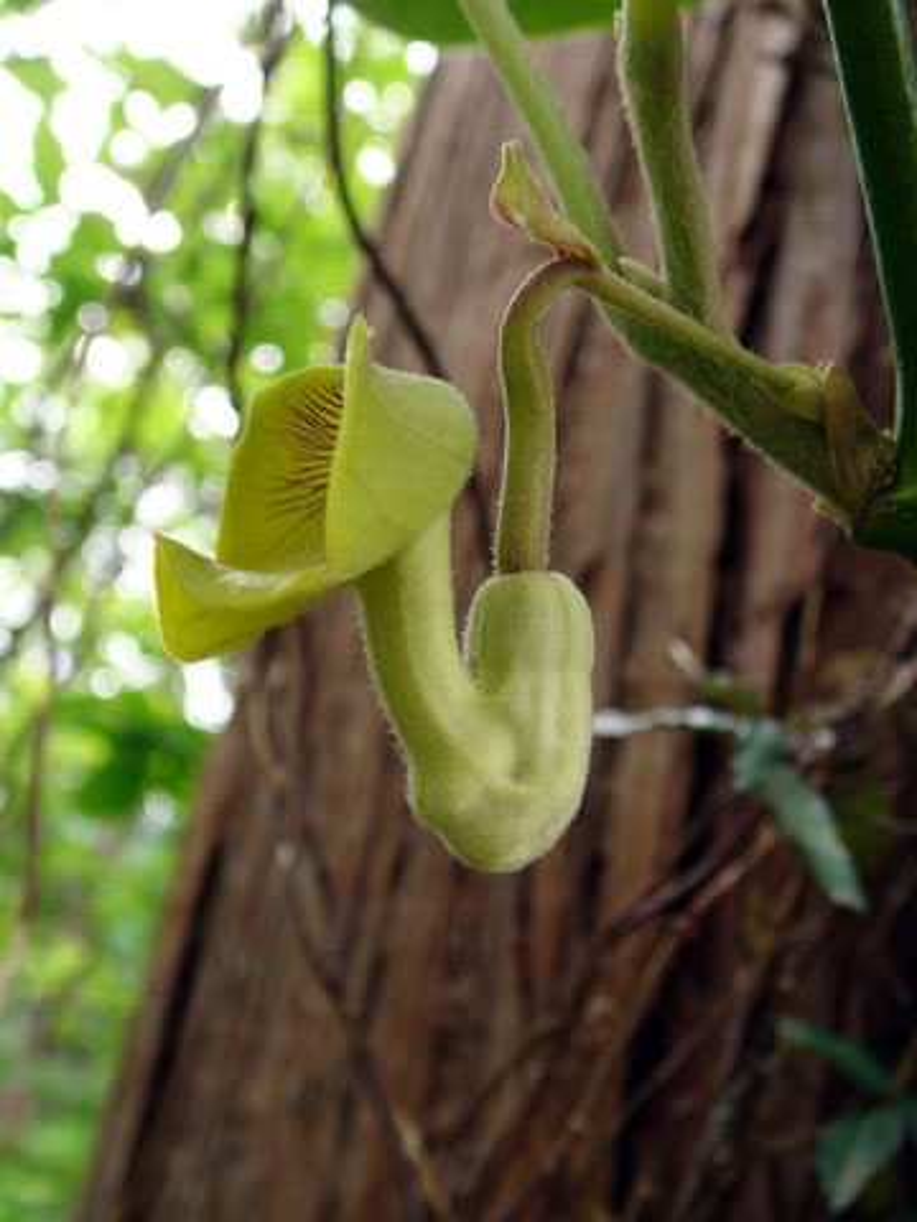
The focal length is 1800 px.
What is the direct line distance between the green leaf located at <813, 836> and the curved flower tube located at <390, 540> in centimetres? Roughly is fine.
Answer: approximately 11 centimeters
Tell me: the curved flower tube located at <390, 540> or the green leaf located at <813, 836>, which is nearer the camera?
Answer: the curved flower tube
